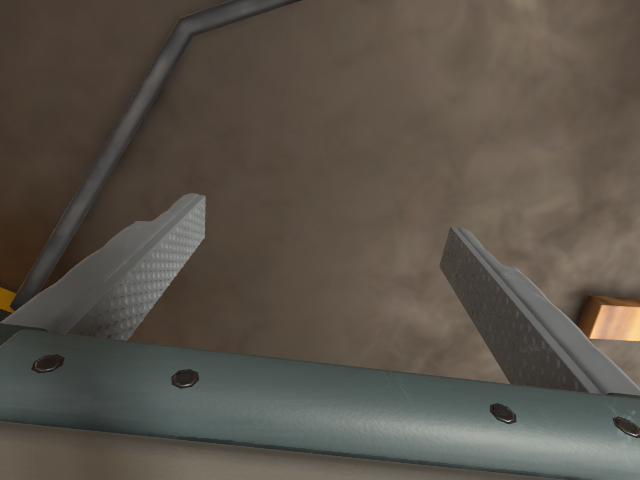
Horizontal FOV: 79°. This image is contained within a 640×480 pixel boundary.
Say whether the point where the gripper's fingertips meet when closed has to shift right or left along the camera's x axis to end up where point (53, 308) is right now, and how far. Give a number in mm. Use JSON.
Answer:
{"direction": "left", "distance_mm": 71}

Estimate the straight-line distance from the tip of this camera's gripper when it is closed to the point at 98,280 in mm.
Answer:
118

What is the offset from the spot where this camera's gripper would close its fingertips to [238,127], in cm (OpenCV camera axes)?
(-9.2, -11.8, 21.2)

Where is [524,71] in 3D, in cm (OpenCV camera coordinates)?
(21.4, -17.6, 40.5)

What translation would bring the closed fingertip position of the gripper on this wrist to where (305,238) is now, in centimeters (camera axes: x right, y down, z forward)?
(-2.1, 0.2, 25.9)

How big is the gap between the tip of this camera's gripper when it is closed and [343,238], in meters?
0.261

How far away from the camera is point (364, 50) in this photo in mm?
395

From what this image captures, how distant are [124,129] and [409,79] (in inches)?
11.78

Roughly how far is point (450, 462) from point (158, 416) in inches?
1.85

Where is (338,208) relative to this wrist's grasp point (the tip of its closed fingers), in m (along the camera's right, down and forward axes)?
(0.018, -0.033, 0.246)

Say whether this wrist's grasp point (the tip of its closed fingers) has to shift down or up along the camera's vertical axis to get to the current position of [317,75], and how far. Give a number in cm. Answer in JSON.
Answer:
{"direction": "up", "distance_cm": 16.7}

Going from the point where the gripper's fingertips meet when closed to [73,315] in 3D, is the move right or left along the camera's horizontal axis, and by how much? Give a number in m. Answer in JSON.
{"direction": "left", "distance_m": 0.066}

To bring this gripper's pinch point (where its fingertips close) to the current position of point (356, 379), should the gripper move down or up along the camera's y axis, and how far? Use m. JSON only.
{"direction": "down", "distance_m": 0.031}

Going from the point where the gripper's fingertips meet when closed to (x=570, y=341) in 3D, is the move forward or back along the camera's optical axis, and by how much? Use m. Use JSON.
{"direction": "back", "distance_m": 0.091}

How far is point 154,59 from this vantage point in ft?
1.295

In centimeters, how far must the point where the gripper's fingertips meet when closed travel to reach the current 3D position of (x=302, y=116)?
24.6

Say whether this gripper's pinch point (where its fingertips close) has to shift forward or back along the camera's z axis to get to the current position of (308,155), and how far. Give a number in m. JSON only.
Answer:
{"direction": "forward", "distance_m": 0.224}

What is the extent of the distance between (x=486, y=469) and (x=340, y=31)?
409mm

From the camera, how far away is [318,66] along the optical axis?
400 millimetres

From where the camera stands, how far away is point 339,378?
0.245 ft
